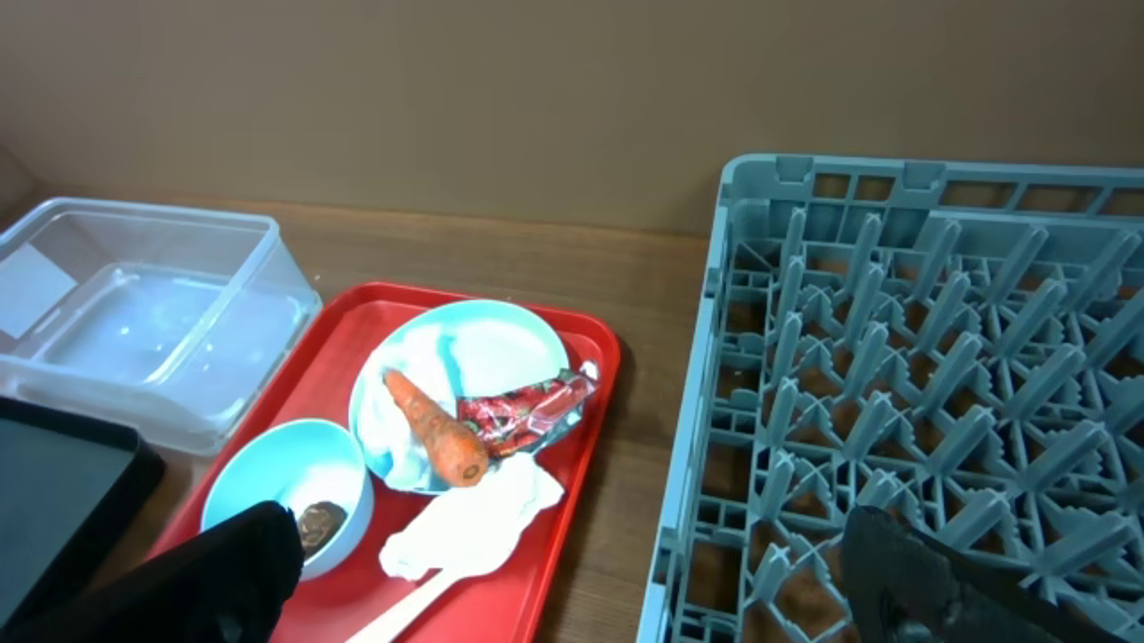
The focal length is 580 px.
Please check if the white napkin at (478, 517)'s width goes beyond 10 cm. No.
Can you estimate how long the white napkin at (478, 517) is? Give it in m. About 0.12 m.
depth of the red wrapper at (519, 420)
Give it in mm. Around 431 mm.
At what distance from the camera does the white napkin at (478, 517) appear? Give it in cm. Close to 39 cm.
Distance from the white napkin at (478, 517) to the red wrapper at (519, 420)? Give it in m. That's roughly 0.08 m.
